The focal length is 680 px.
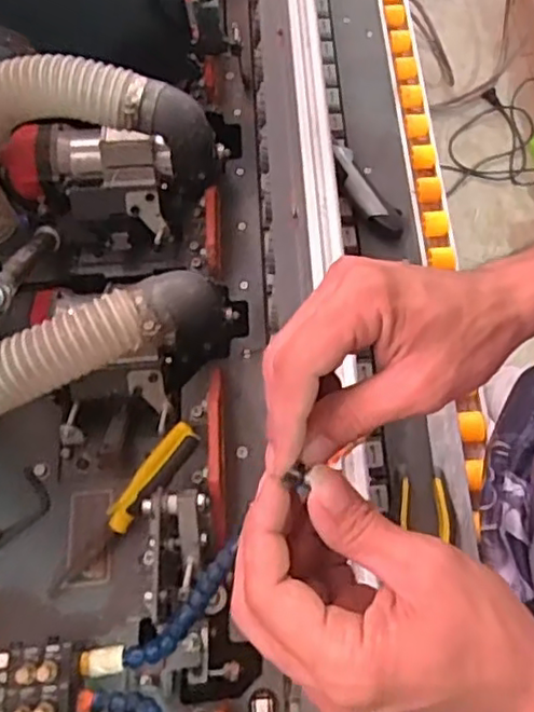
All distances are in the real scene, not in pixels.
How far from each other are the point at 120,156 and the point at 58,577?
0.382 metres

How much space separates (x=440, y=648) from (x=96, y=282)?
532 millimetres

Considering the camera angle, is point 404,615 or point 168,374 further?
point 168,374

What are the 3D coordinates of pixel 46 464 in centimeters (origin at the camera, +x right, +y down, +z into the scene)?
(-19.2, 8.6, 66.1)

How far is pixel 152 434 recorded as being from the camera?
0.688 meters

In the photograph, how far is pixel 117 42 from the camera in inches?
27.66

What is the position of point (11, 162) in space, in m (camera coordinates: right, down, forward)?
(-0.249, -0.199, 0.680)

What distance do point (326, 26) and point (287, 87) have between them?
24.0cm

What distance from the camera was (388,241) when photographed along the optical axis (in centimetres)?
70.4

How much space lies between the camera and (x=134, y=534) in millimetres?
636

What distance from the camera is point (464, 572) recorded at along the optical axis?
11.68 inches

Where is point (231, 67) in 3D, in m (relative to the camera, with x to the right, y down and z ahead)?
(-0.042, -0.354, 0.781)

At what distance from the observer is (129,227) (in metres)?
0.689

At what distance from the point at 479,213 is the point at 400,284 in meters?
1.300

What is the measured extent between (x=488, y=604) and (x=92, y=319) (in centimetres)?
37.6

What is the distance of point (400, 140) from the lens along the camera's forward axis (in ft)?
2.445

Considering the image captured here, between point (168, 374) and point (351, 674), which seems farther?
point (168, 374)

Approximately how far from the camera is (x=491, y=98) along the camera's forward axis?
157.2cm

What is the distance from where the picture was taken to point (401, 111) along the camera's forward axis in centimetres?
75.5

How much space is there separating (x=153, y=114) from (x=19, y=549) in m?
0.393
